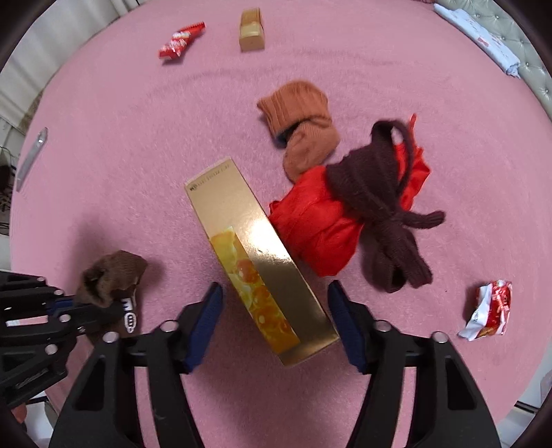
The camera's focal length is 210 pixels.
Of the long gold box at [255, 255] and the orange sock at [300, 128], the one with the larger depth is the orange sock.
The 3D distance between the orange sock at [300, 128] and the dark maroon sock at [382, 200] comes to seven centimetres.
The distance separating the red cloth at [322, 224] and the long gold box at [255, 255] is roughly three centimetres.
